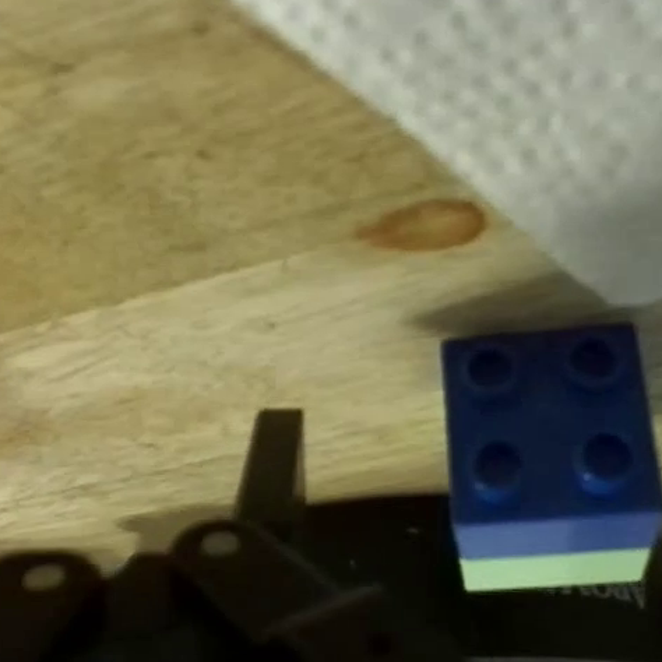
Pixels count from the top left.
Query: If the pale yellow-green block at pixel <611, 564> were shoved to the left across the picture, would it head toward the edge or the middle?
Result: The middle.
Query: Discarding the one that sits lower in the picture, which of the pale yellow-green block at pixel <611, 564> or the blue block at pixel <548, 411> is kept?
Result: The blue block.
Query: After mirroring the image top-to-bottom, which would appear higher, the pale yellow-green block at pixel <611, 564> or the blue block at pixel <548, 411>?
Result: The pale yellow-green block.
